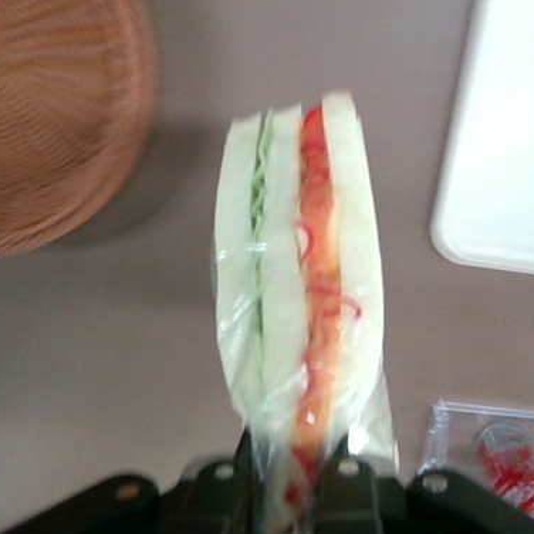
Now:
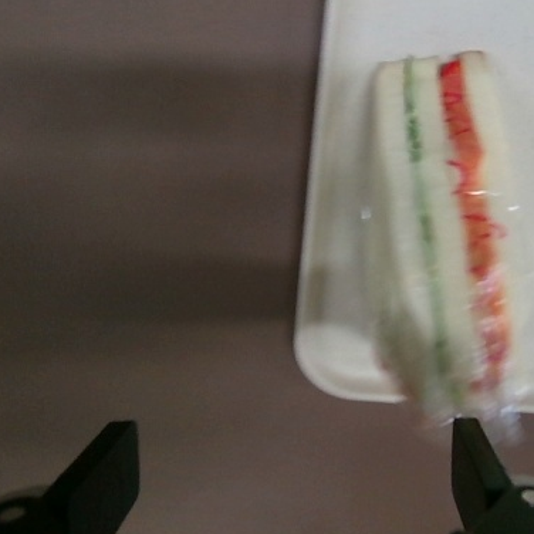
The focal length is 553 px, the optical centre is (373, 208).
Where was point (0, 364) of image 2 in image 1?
hidden
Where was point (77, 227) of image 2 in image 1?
hidden
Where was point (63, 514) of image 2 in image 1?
on the gripper
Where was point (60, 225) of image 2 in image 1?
hidden
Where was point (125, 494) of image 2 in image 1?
on the gripper
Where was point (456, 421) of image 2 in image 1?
on the gripper
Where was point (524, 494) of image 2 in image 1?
on the gripper
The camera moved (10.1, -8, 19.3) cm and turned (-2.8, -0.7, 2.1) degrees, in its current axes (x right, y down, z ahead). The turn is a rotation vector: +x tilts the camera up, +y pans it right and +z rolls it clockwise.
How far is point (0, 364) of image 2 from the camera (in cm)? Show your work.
Match in image 1: hidden, so can't triangulate
Depth ~ 29.2 cm
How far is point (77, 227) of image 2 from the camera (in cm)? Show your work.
Match in image 1: hidden, so can't triangulate
Depth ~ 26.9 cm
